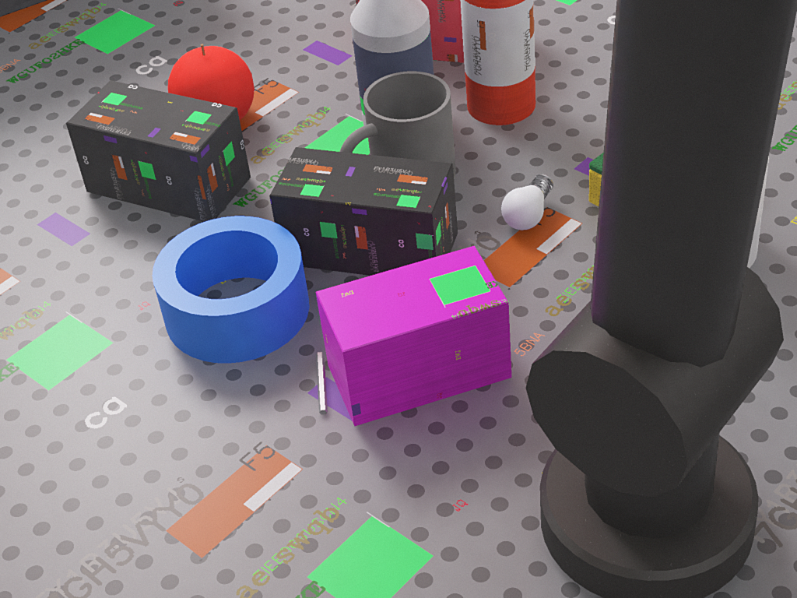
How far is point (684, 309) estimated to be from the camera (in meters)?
0.690

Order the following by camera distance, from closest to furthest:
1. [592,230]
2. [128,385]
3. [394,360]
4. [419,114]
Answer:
[394,360]
[128,385]
[592,230]
[419,114]

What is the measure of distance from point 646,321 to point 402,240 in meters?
0.355

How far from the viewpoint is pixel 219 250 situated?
1.054 metres

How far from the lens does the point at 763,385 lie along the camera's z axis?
37.35 inches

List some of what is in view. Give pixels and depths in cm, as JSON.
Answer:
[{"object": "bulb", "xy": [526, 203], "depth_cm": 106.6}]

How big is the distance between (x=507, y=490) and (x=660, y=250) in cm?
28.4

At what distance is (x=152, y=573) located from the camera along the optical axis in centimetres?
87.6

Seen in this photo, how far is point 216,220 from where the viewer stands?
105.3 cm

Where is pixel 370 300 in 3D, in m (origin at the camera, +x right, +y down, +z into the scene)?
(-0.019, 0.001, 0.935)

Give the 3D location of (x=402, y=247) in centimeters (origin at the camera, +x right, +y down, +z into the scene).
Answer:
(0.3, -3.8, 103.5)

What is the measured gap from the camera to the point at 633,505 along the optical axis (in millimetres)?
804

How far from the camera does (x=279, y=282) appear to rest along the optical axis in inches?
39.21

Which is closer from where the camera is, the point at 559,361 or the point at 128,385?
the point at 559,361

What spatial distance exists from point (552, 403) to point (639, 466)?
58 mm

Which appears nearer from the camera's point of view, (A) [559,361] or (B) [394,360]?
(A) [559,361]

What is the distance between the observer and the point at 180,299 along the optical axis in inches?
39.03

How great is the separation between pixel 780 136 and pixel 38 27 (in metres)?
0.725
